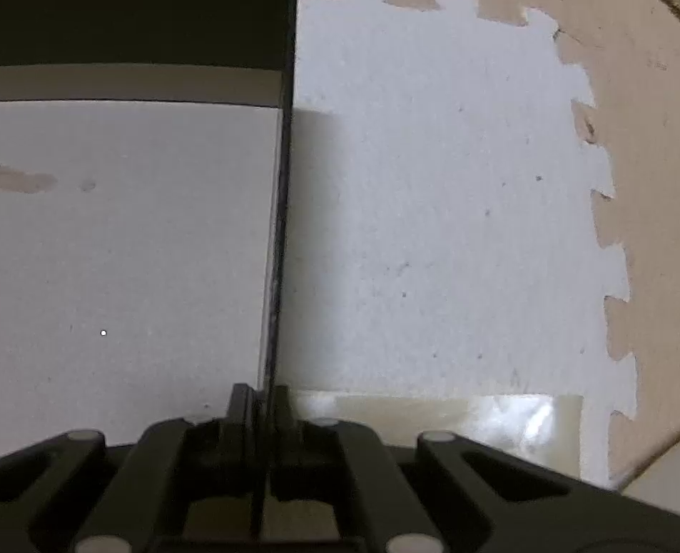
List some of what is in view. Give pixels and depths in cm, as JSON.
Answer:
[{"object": "black box", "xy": [53, 33], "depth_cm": 13.6}]

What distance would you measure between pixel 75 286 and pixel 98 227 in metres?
0.022

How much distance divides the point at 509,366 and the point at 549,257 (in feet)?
0.153

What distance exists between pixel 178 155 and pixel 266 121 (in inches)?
1.38

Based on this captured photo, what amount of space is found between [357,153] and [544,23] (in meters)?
0.134

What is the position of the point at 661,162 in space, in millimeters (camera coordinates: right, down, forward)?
(160, -54, 223)

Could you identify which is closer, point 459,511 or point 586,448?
point 459,511

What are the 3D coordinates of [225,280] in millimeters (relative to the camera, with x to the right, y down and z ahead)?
(-38, 1, 173)

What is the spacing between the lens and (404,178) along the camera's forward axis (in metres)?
0.196

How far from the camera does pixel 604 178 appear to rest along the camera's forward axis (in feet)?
0.699

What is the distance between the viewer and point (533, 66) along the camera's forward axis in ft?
0.733

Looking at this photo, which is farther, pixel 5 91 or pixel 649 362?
pixel 649 362

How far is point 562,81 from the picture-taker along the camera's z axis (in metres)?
0.224

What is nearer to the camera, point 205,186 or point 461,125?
point 205,186

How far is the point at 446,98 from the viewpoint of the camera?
8.25 inches

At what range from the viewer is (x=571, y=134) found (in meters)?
0.216

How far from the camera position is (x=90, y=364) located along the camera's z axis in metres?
0.159

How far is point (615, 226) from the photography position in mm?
207
